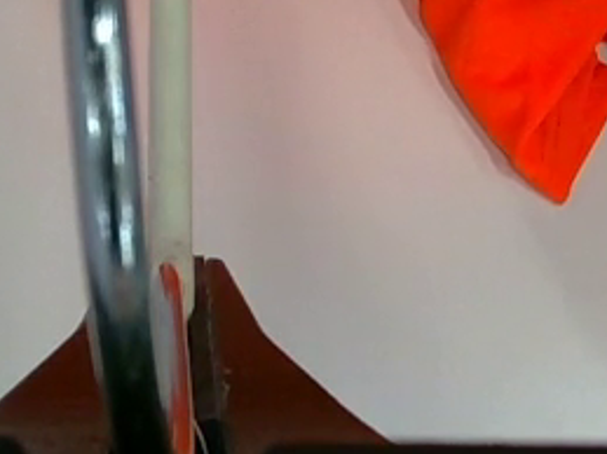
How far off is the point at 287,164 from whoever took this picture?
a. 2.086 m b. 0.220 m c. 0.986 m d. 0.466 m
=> d
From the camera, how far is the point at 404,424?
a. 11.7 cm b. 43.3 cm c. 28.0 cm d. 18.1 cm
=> b
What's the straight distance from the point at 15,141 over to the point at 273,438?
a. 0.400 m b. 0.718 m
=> a
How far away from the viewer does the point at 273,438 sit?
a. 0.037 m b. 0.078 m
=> b
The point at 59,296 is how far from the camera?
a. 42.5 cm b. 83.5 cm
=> a
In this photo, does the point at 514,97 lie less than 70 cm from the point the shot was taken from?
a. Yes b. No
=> a
